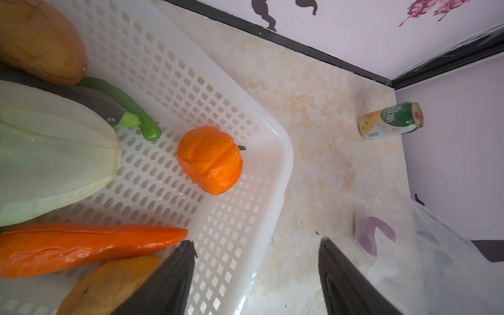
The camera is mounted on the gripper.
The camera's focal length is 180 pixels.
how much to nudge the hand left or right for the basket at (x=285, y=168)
right 36 mm
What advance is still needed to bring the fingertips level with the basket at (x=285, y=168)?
105 mm
